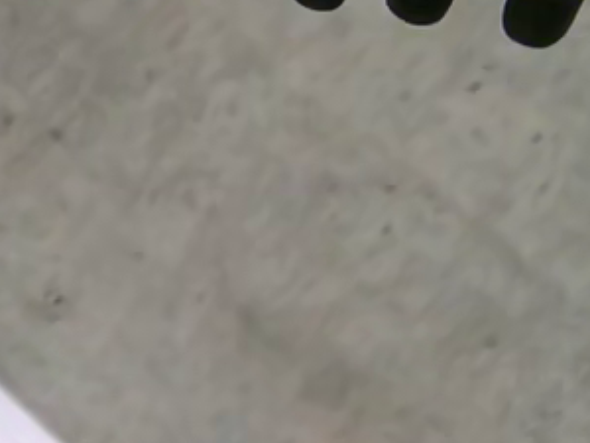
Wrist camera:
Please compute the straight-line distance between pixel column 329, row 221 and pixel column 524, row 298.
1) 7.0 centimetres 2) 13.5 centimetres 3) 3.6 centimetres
2
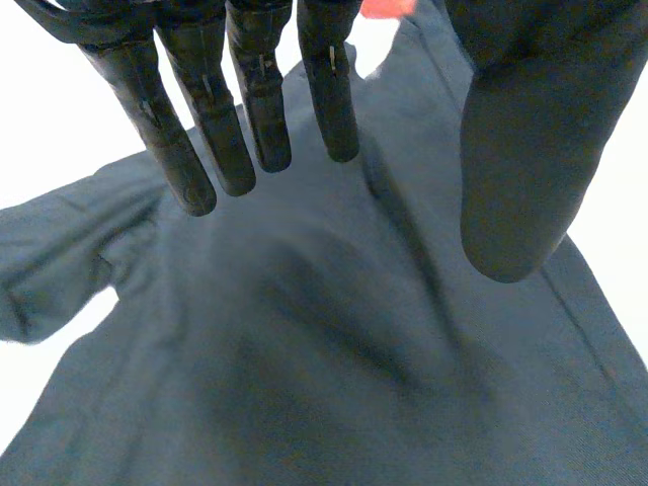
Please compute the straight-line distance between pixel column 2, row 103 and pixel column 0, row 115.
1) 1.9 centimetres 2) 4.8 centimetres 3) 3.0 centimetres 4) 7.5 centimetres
3
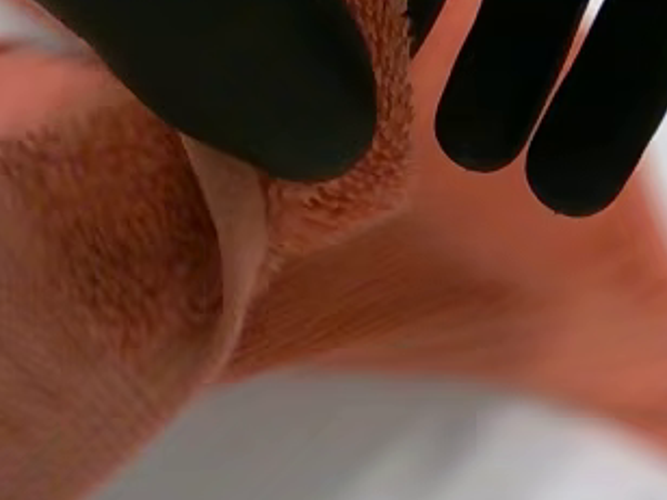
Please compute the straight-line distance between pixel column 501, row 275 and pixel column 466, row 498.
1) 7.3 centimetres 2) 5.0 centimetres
1
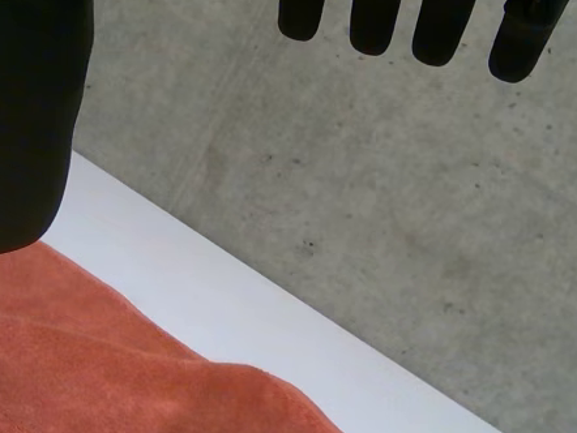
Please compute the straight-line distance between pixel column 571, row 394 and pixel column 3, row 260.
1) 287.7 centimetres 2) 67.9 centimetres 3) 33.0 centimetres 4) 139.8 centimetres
2
